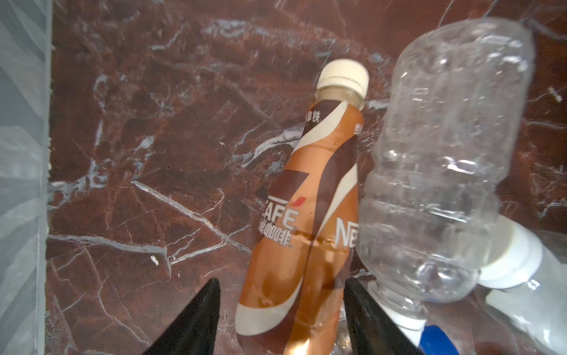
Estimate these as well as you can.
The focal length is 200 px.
The distance between the lens and the bottle at (288, 308) is nine centimetres.
